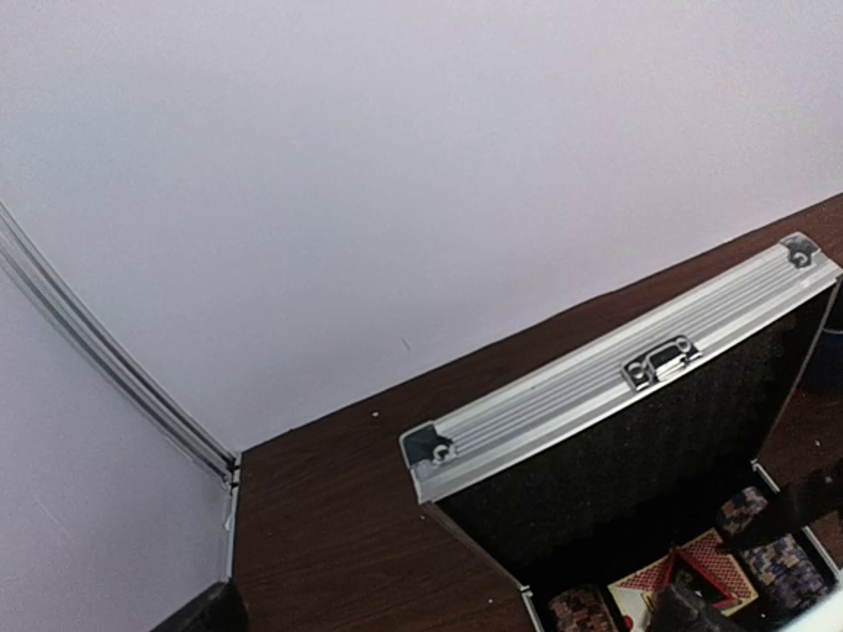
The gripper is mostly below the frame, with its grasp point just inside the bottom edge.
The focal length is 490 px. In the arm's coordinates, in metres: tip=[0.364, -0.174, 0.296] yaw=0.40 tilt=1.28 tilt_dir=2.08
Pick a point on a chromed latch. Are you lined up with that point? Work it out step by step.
Chromed latch: at (668, 358)
Going straight down, the gripper lands: below the picture
Error right in the picture ≈ 0.072 m
Error up in the picture ≈ 0.094 m
Picture right, in the arm's axes = (cos(yaw), sin(yaw)) = (cos(0.40), sin(0.40)) = (0.921, 0.389)
Picture up, in the arm's axes = (-sin(yaw), cos(yaw)) = (-0.389, 0.921)
Move = error right × picture right + error up × picture up = 0.072 × (0.921, 0.389) + 0.094 × (-0.389, 0.921) = (0.030, 0.115) m
New position = tip + move = (0.364, -0.174) + (0.030, 0.115) = (0.394, -0.059) m
Length of the move = √(0.030² + 0.115²) = 0.119 m
Lined up (within 0.02 m)? 0.119 ≥ 0.02, so no
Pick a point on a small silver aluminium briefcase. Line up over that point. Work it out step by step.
Small silver aluminium briefcase: at (570, 475)
Going straight down, the gripper lands: below the picture
Error right in the picture ≈ 0.023 m
Error up in the picture ≈ 0.104 m
Picture right, in the arm's axes = (cos(yaw), sin(yaw)) = (cos(0.40), sin(0.40)) = (0.921, 0.389)
Picture up, in the arm's axes = (-sin(yaw), cos(yaw)) = (-0.389, 0.921)
Move = error right × picture right + error up × picture up = 0.023 × (0.921, 0.389) + 0.104 × (-0.389, 0.921) = (-0.019, 0.105) m
New position = tip + move = (0.364, -0.174) + (-0.019, 0.105) = (0.345, -0.069) m
Length of the move = √((-0.019)² + 0.105²) = 0.107 m
Lined up before moving (within 0.02 m)? 0.107 ≥ 0.02, so no
